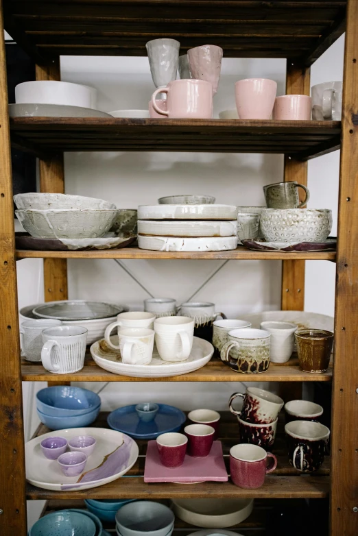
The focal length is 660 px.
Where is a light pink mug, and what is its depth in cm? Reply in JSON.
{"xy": [186, 99], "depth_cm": 127.8}
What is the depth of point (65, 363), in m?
1.338
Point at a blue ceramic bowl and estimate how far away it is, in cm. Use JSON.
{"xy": [66, 401], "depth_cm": 161.6}
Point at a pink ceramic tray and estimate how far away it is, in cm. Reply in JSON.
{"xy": [187, 468], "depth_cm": 140.1}
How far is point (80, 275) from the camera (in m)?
1.703
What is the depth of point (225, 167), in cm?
166.9
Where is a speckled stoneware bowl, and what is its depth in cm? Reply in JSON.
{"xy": [295, 224], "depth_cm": 132.2}
